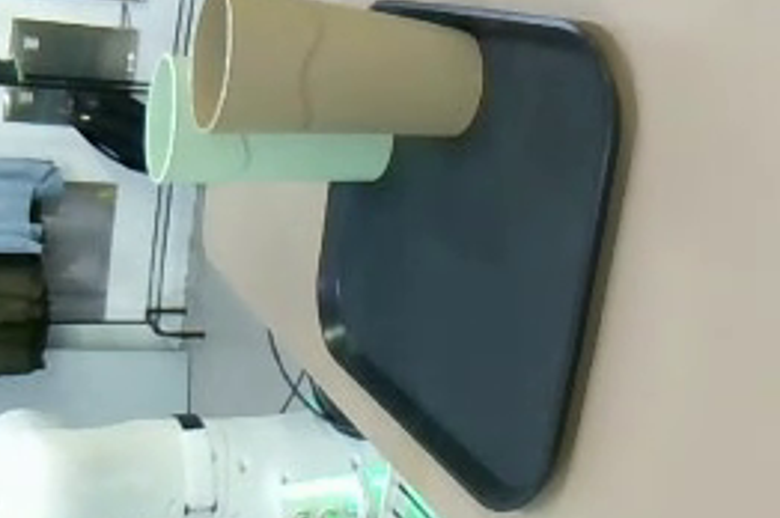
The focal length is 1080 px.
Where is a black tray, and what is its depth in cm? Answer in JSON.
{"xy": [456, 272], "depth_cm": 64.7}
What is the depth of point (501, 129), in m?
0.599
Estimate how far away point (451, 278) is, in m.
0.653
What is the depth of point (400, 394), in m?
0.710
